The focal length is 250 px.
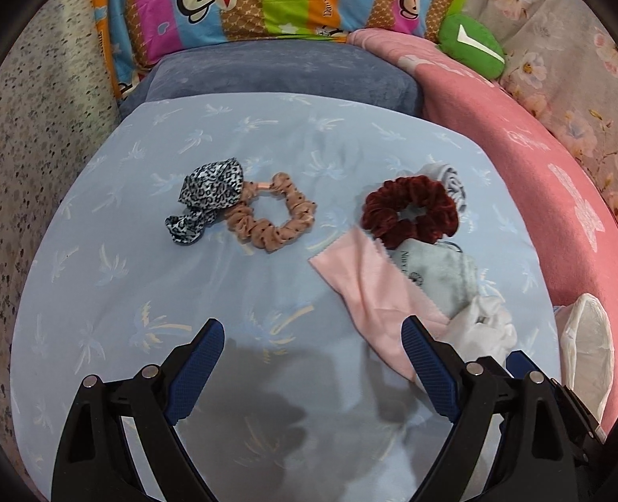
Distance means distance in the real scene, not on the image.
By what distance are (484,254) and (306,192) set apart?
201 mm

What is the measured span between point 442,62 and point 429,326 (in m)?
0.890

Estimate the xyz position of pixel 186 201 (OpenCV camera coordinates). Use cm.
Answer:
(-10.0, -4.1, 18.0)

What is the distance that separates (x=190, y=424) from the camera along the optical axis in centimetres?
12.1

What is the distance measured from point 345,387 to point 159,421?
0.128 metres

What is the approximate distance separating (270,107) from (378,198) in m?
0.225

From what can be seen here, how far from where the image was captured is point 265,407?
0.136 m

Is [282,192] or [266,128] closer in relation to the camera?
[282,192]

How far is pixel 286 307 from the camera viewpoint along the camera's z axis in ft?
0.564

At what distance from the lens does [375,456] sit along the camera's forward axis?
4.76 inches

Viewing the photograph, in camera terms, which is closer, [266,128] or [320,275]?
[320,275]

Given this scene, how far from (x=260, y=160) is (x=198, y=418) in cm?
24.1

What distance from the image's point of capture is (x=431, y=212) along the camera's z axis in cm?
18.3

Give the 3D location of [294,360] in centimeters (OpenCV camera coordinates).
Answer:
(-1.0, 7.4, 15.4)

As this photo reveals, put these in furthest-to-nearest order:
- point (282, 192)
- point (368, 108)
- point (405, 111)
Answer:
point (405, 111) > point (368, 108) > point (282, 192)

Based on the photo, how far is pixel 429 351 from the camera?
8.2 centimetres

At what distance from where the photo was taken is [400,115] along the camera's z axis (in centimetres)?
34.3

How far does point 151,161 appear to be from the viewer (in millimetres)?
239

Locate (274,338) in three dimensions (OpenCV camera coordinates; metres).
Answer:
(-0.024, 0.060, 0.160)

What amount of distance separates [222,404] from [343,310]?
4.32 inches

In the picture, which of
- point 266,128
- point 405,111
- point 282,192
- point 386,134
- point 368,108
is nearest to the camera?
point 282,192

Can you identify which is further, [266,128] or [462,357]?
[266,128]

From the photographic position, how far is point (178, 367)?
0.073m
